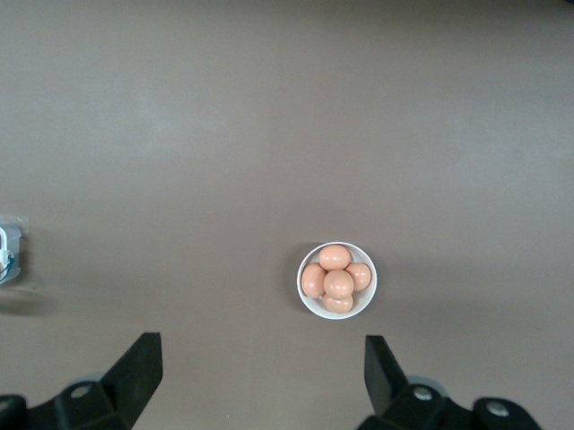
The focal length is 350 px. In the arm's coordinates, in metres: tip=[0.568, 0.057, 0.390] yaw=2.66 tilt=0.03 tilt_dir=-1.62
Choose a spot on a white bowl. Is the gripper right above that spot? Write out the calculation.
White bowl: at (361, 297)
Where the gripper would land: (283, 232)
Error right in the image ≈ 0.118 m
Error up in the image ≈ -0.097 m
Image right, in the arm's axes = (cos(yaw), sin(yaw)) = (cos(2.66), sin(2.66)) = (-0.886, 0.463)
Image up, in the arm's axes = (-sin(yaw), cos(yaw)) = (-0.463, -0.886)
Move = error right × image right + error up × image up = 0.118 × (-0.886, 0.463) + (-0.097) × (-0.463, -0.886) = (-0.060, 0.141) m
New position = tip + move = (0.568, 0.057) + (-0.060, 0.141) = (0.508, 0.198) m
Distance to move = √((-0.060)² + 0.141²) = 0.153 m
Lined up (within 0.02 m)? 0.153 ≥ 0.02, so no
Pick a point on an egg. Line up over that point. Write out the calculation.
Egg: at (334, 255)
Where the gripper would land: (283, 232)
Error right in the image ≈ 0.075 m
Error up in the image ≈ -0.029 m
Image right, in the arm's axes = (cos(yaw), sin(yaw)) = (cos(2.66), sin(2.66)) = (-0.886, 0.463)
Image up, in the arm's axes = (-sin(yaw), cos(yaw)) = (-0.463, -0.886)
Move = error right × image right + error up × image up = 0.075 × (-0.886, 0.463) + (-0.029) × (-0.463, -0.886) = (-0.053, 0.060) m
New position = tip + move = (0.568, 0.057) + (-0.053, 0.060) = (0.515, 0.117) m
Distance to move = √((-0.053)² + 0.060²) = 0.080 m
Already lined up (within 0.02 m)? 0.080 ≥ 0.02, so no
